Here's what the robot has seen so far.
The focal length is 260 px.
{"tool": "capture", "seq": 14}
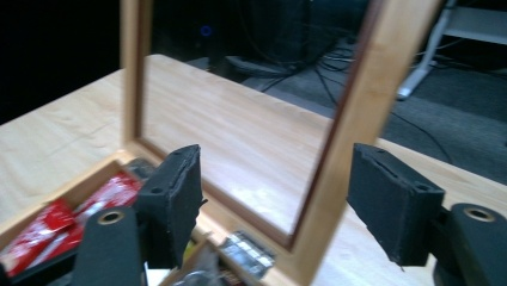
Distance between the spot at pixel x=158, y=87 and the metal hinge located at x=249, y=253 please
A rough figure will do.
roughly 41 cm
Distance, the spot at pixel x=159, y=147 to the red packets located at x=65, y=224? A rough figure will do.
roughly 10 cm
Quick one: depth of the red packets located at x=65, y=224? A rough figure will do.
roughly 21 cm
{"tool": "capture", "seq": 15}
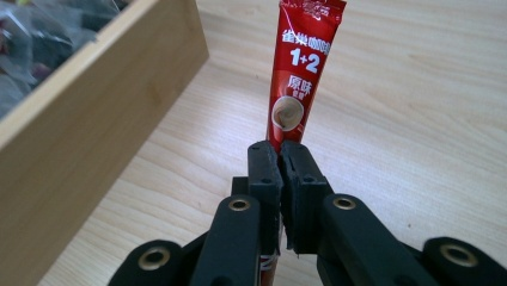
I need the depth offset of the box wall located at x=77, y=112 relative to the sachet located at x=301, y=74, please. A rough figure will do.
roughly 4 cm
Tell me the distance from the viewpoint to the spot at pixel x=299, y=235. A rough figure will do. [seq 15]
roughly 8 cm
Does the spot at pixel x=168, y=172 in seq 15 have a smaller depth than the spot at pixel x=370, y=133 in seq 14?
no
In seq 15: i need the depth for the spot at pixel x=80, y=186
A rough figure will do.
roughly 15 cm
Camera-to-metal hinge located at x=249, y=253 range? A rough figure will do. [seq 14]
roughly 19 cm
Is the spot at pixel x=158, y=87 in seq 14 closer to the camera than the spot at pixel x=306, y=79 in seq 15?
no
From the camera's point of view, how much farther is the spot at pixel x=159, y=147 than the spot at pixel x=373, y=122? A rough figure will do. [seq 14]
roughly 13 cm
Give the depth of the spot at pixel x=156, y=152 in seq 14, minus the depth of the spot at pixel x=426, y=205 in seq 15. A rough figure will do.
9 cm
